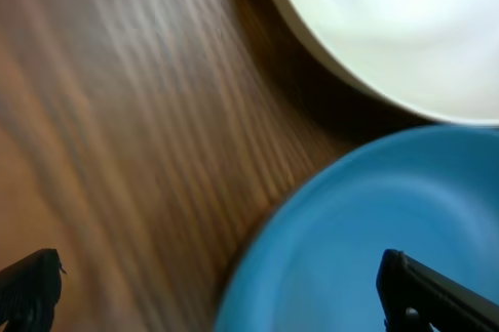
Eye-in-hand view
The lateral offset of the blue bowl at column 436, row 194 from the gripper fingertips is 4.6 in to the right.
To be level with the blue bowl at column 436, row 194, the gripper must still advance 3.1 in.
